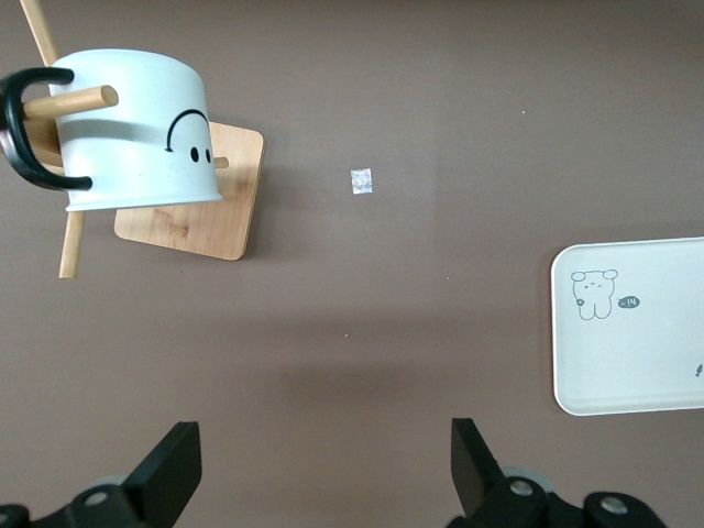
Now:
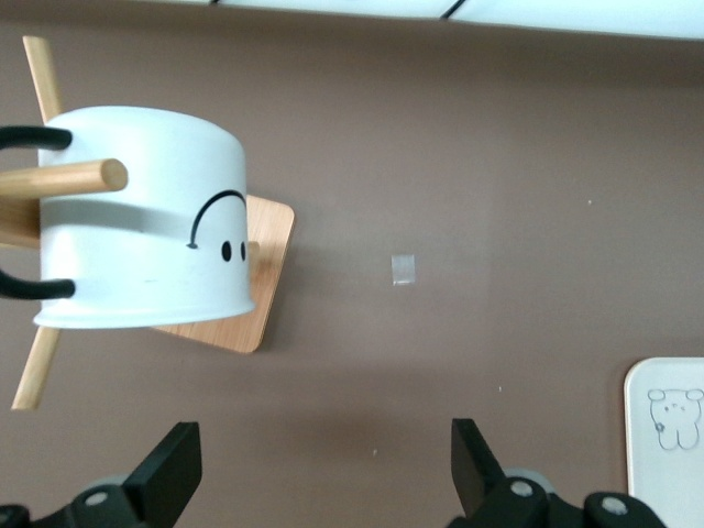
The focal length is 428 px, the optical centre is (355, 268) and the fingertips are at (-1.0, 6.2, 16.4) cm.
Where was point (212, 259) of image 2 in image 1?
[185, 159]
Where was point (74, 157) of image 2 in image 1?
[78, 87]
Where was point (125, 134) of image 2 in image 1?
[112, 69]
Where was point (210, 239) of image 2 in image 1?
[181, 145]
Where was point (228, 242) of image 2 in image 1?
[195, 147]
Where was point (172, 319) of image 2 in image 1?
[160, 201]
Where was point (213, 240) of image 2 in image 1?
[184, 146]
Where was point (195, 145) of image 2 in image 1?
[163, 76]
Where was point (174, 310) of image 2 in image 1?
[160, 194]
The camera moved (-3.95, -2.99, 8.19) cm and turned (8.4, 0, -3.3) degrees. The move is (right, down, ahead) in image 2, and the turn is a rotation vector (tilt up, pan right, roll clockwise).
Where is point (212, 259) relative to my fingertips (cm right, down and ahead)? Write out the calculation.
Match in image 1: (185, 159)
Lens distortion: small
Corrected for the turn = (185, 159) rotated by (-8.4, 0, 3.3) degrees = (194, 215)
Shift in y = 215 - 259 = -44 px
Pixels from centre = 215 - 268 = -53 px
Depth = (focal length * move down - pixels from centre * move ahead) / shift = (428 * (-2.99) - (-53) * 8.19) / (-44) = (-1279.72 - (-434.07)) / (-44) = -845.65 / (-44) = 19.2 cm
Right of the camera = (x - centre x) * depth / focal length = (212 - 355) * 19.2 / 428 = -6.4 cm
Down from the camera = (y - centre y) * depth / focal length = (259 - 268) * 19.2 / 428 = -0.4 cm
Offset = (right, down, depth) - fingertips = (-6.4, -0.4, 19.2) - (-1.0, 6.2, 16.4) = (-5.4, -6.6, 2.8) cm
Would closing now pinch that exact spot? no
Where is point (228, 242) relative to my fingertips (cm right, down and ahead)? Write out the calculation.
Match in image 1: (195, 147)
Lens distortion: small
Corrected for the turn = (195, 147) rotated by (-8.4, 0, 3.3) degrees = (205, 204)
Shift in y = 204 - 242 = -38 px
Pixels from centre = 204 - 268 = -64 px
Depth = (focal length * move down - pixels from centre * move ahead) / shift = (428 * (-2.99) - (-64) * 8.19) / (-38) = (-1279.72 - (-524.16)) / (-38) = -755.56 / (-38) = 19.9 cm
Right of the camera = (x - centre x) * depth / focal length = (228 - 355) * 19.9 / 428 = -5.9 cm
Down from the camera = (y - centre y) * depth / focal length = (242 - 268) * 19.9 / 428 = -1.2 cm
Offset = (right, down, depth) - fingertips = (-5.9, -1.2, 19.9) - (-1.0, 6.2, 16.4) = (-4.9, -7.4, 3.5) cm
Would closing now pinch that exact spot? no
